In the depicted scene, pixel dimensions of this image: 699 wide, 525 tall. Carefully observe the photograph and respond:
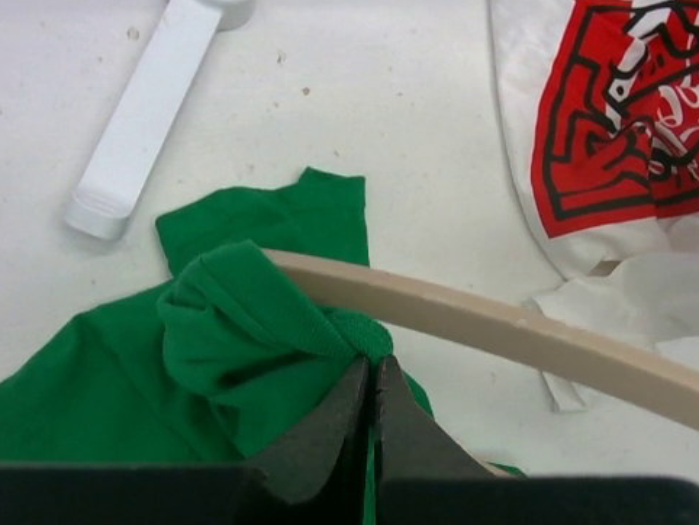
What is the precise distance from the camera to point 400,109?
1.368 feet

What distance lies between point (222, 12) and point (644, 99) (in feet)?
1.088

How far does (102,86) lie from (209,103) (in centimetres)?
6.0

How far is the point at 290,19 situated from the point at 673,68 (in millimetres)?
323

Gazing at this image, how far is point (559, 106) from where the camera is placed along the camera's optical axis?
44.8cm

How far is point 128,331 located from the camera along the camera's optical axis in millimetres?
303

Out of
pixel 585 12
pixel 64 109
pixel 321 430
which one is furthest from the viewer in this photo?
pixel 585 12

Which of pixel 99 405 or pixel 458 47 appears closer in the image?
pixel 99 405

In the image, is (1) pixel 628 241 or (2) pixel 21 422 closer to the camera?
(2) pixel 21 422

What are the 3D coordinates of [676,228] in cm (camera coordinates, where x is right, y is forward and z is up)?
(23.3, 38.4, 2.5)

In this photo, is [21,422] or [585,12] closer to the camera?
[21,422]

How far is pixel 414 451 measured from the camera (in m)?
0.080

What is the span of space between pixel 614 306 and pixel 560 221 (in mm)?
74

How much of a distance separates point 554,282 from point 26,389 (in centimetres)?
34.7

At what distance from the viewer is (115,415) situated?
0.295m

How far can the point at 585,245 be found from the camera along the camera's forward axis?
0.400 m

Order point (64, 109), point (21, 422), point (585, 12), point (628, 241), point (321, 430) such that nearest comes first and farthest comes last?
1. point (321, 430)
2. point (21, 422)
3. point (64, 109)
4. point (628, 241)
5. point (585, 12)

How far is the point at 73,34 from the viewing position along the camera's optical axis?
354 millimetres

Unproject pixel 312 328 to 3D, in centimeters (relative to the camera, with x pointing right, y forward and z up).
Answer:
(-1.0, 16.2, -1.9)

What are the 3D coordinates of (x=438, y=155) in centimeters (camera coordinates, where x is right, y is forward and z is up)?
(6.6, 41.7, 7.8)

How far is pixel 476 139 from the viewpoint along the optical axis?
432mm

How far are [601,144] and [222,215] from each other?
11.96 inches

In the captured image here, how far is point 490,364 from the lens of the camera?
38.6cm
